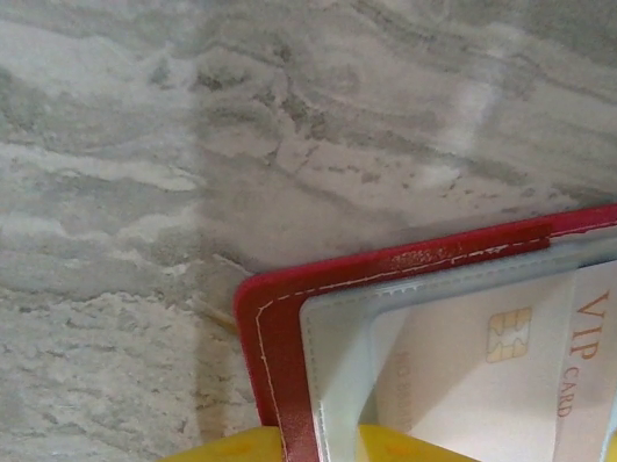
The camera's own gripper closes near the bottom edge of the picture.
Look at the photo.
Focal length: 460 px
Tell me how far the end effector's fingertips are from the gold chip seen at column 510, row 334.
about 4.5 cm

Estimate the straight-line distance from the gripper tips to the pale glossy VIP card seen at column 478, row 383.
about 3.6 cm

